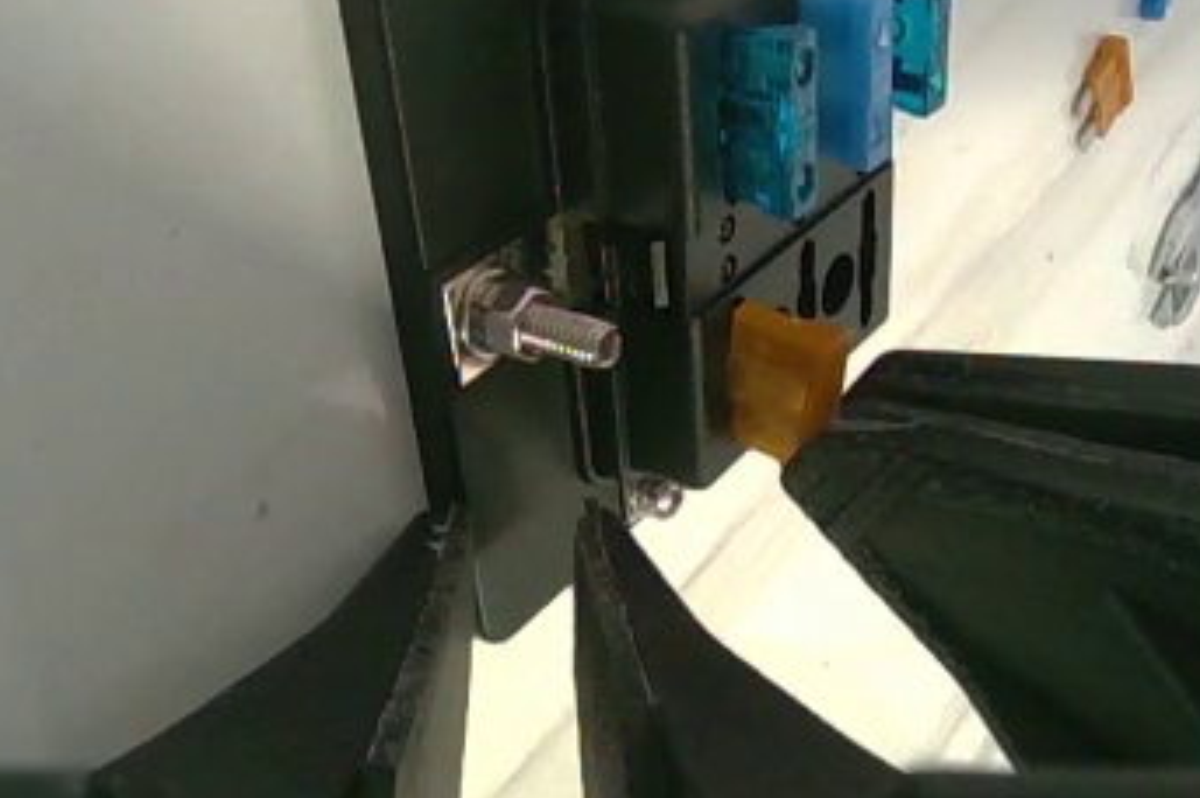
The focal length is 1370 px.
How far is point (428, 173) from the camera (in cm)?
11.8
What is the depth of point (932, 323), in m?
0.242
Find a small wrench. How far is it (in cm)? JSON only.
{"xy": [1187, 246], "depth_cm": 37.3}
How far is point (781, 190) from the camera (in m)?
0.128
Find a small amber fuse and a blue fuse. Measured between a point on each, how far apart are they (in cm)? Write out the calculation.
Small amber fuse: at (788, 362), depth ≈ 13.7 cm
Blue fuse: at (767, 110), depth ≈ 12.4 cm
Gap across the image ≈ 2.3 cm
Depth gap = 13.7 - 12.4 = 1.3 cm
Total distance = sqrt(gap across the image^2 + depth gap^2) = sqrt(2.3^2 + 1.3^2) = 2.6 cm
